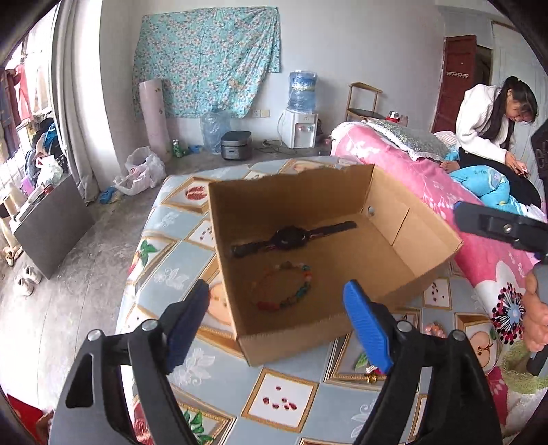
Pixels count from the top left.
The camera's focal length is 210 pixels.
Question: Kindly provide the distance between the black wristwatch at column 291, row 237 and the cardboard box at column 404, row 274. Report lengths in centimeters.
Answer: Straight line: 20.1 centimeters.

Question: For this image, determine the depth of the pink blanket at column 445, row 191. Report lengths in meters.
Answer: Looks like 0.454 meters.

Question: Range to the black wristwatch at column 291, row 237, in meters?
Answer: Looks like 0.332 meters.

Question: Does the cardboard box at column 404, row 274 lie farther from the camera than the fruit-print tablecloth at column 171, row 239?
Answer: No.

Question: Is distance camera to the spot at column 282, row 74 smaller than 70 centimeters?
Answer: No.

